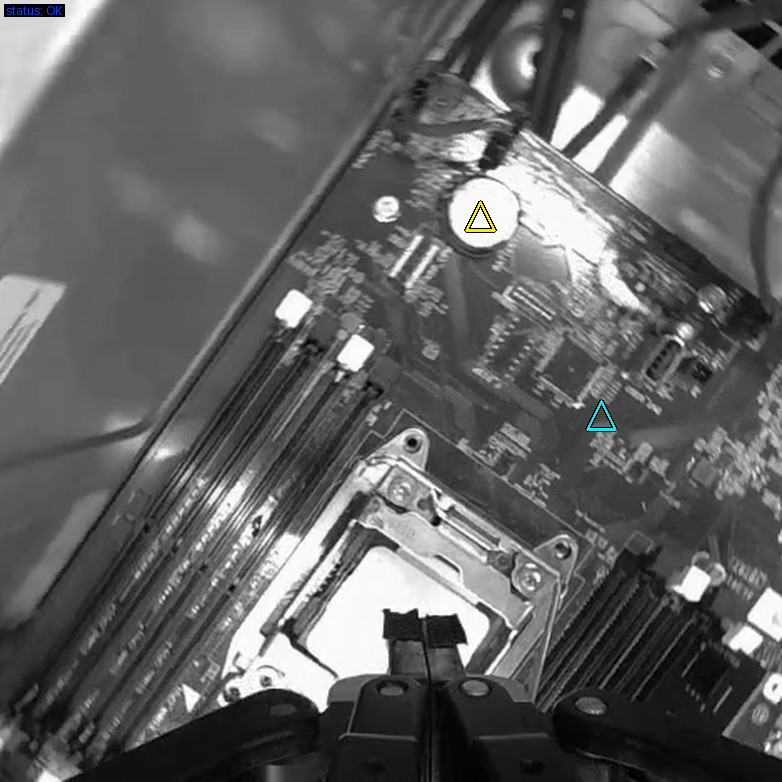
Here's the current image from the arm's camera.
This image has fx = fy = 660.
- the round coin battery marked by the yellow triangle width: 0.02 metres
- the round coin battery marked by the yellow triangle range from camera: 0.19 metres
